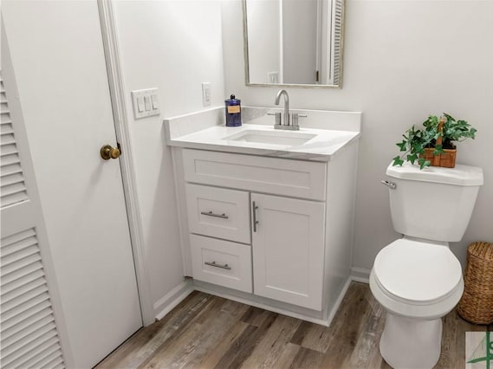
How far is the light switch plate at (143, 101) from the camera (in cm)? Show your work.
Edges: (144, 89), (147, 117)
Actual size ~ 12.7 cm
Size in the image = sqrt((147 - 144)**2 + (117 - 89)**2) = 28 px
Focal length ~ 400 px
Distance from the camera = focal length * actual size / size in the image = 400 * 12.7 / 28 = 181.4 cm
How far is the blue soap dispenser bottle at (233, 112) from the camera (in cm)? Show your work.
Edges: (232, 94), (233, 126)
Actual size ~ 18.5 cm
Size in the image = sqrt((233 - 232)**2 + (126 - 94)**2) = 32 px
Distance from the camera = focal length * actual size / size in the image = 400 * 18.5 / 32 = 231.2 cm
